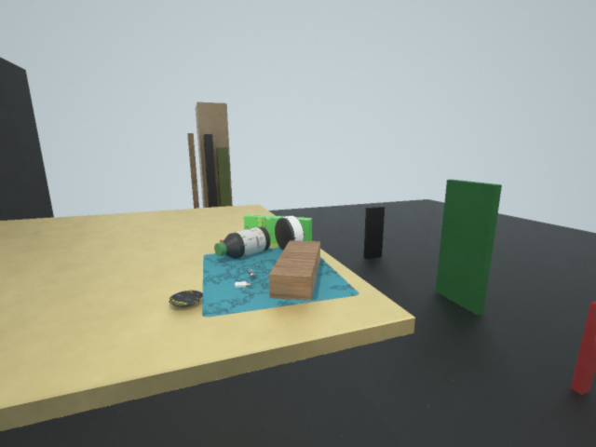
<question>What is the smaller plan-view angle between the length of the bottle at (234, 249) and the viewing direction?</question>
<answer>45 degrees</answer>
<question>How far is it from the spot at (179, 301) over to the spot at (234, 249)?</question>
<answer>0.20 m</answer>
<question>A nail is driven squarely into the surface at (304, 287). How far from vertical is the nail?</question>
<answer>90 degrees</answer>
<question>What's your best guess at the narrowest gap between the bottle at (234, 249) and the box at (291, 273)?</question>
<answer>0.06 m</answer>
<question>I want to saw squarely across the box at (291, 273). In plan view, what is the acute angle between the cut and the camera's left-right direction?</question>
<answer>8 degrees</answer>
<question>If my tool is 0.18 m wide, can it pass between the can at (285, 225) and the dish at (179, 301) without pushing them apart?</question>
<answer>Yes</answer>
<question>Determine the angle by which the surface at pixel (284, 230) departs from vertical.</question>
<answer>0 degrees</answer>
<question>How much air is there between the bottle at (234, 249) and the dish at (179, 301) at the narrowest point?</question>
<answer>0.15 m</answer>
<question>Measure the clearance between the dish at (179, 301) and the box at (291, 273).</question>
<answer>0.11 m</answer>
